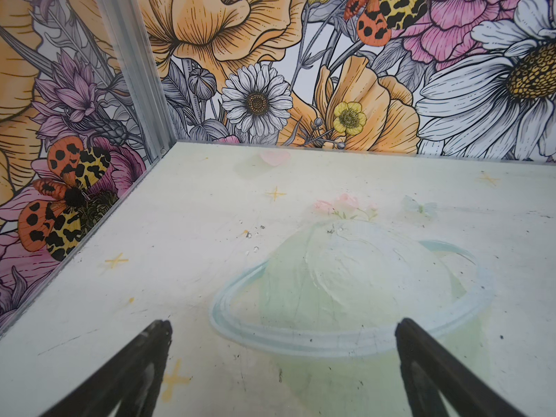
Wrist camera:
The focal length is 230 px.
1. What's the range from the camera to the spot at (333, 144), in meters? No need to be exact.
Around 0.45m.
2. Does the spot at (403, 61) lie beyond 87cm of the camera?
no
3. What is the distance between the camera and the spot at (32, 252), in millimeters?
Roughly 271mm from the viewpoint.
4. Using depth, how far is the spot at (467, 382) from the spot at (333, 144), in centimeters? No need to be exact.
That's roughly 42cm.
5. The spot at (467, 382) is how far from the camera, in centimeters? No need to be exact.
Looks like 6cm.
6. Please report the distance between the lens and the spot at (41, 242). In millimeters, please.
Maybe 281mm.
